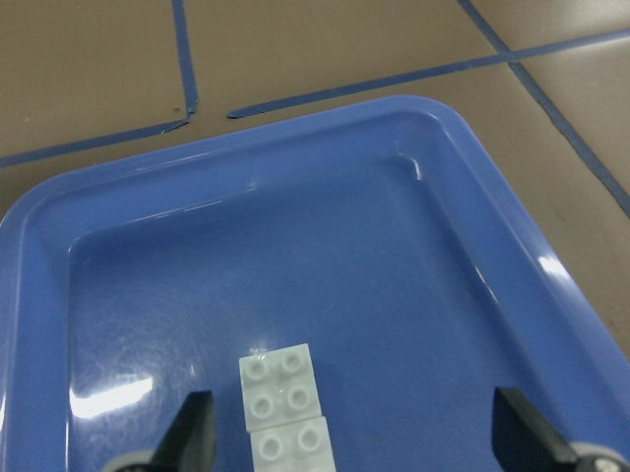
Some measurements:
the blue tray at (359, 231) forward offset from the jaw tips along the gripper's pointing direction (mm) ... 108
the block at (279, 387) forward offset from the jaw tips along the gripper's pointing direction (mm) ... 37
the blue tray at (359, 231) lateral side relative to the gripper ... right
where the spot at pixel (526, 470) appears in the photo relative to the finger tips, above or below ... below
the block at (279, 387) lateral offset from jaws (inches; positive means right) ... -1.1
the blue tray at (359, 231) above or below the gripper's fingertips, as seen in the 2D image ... above
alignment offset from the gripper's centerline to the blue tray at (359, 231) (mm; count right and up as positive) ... [12, 52]
